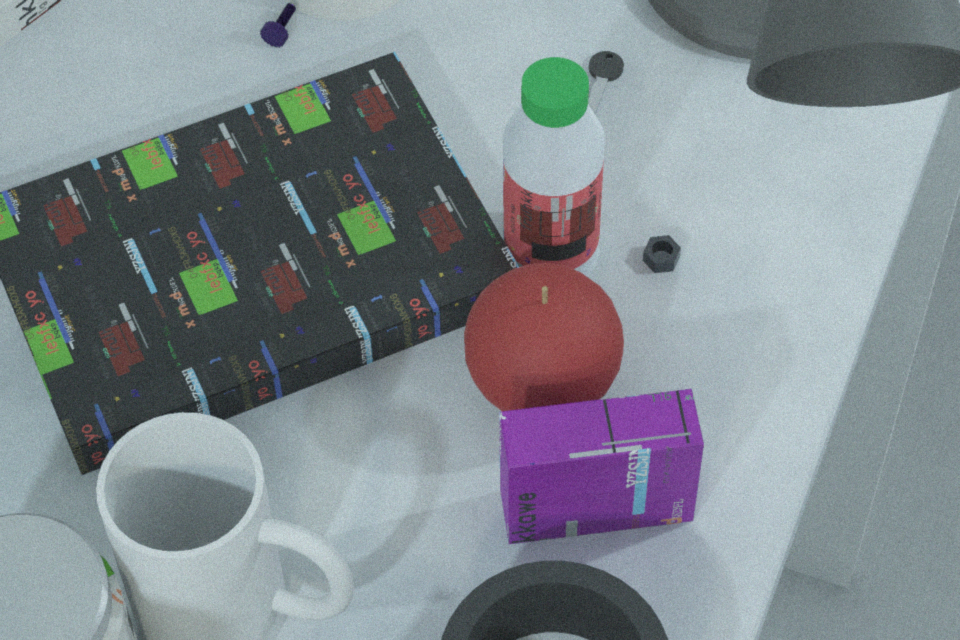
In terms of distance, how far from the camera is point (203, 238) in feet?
3.475

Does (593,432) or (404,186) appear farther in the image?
(404,186)

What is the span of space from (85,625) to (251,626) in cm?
9.5

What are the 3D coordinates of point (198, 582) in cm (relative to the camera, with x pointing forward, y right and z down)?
(88.5, -11.3, 10.5)

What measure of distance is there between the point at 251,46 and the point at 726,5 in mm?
249

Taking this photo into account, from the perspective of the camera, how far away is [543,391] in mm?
981

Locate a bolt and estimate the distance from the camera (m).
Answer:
(277, 28), 1.144 m

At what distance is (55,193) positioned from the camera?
42.33 inches

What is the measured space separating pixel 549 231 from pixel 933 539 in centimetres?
104.5

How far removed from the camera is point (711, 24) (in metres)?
1.136

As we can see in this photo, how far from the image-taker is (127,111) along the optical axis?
113.3 centimetres

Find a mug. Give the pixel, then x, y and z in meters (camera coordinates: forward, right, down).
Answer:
[194,506], at (0.962, -0.124, 0.081)

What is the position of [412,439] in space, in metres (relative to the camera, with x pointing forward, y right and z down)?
(1.022, -0.031, 0.055)

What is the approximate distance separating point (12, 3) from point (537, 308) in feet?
1.155

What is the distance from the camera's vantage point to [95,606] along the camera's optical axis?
0.865 metres

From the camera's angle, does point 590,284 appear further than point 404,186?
No

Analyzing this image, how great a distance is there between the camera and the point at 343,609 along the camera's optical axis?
0.927 meters

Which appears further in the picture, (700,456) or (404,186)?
(404,186)

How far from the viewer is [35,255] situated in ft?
3.461
